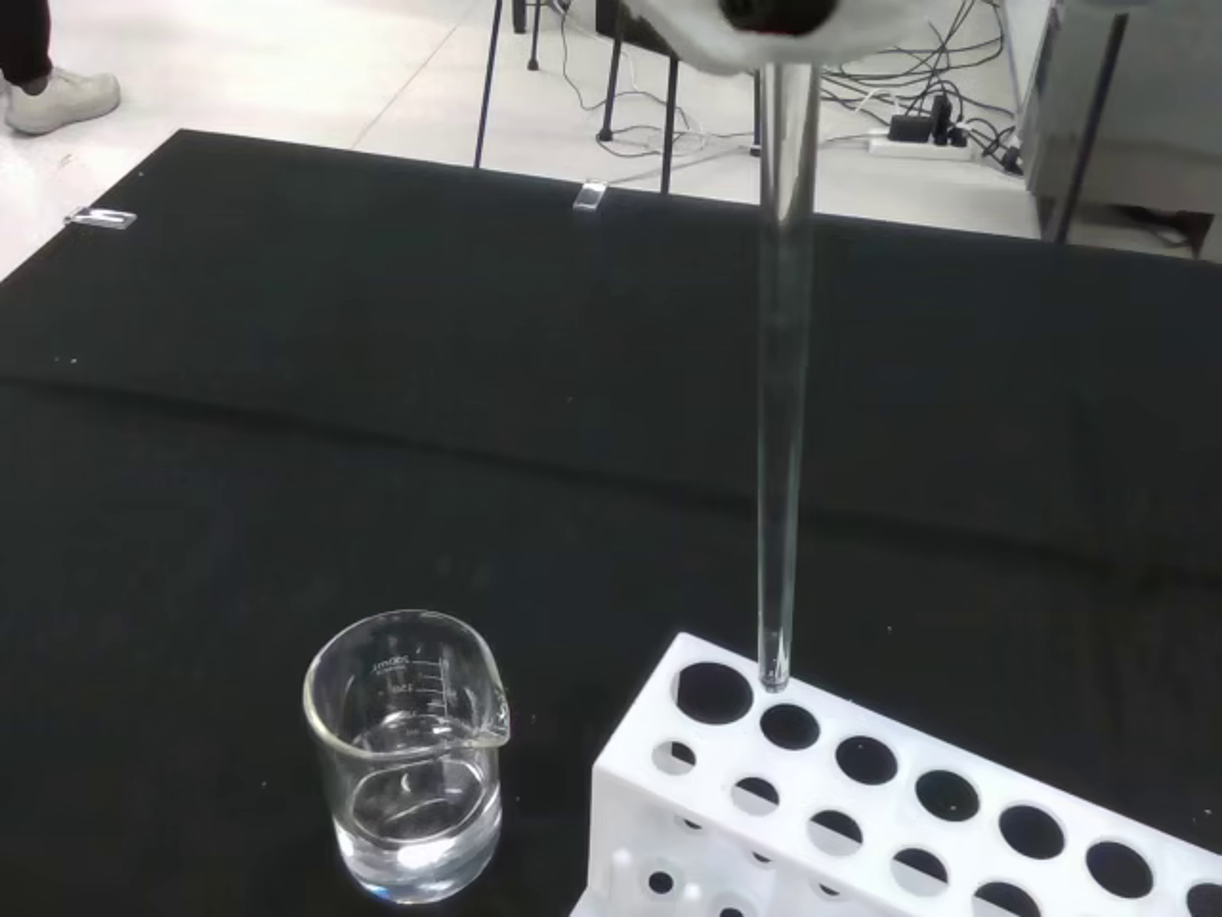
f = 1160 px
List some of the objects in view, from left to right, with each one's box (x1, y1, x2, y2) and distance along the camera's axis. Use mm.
- white shoe: [6, 69, 120, 136], 2559 mm
- glass beaker: [304, 611, 510, 904], 471 mm
- white test tube rack: [573, 634, 1222, 917], 401 mm
- white power strip: [869, 138, 980, 162], 2718 mm
- black power adapter: [888, 115, 934, 145], 2754 mm
- black power adapter: [932, 94, 953, 147], 2777 mm

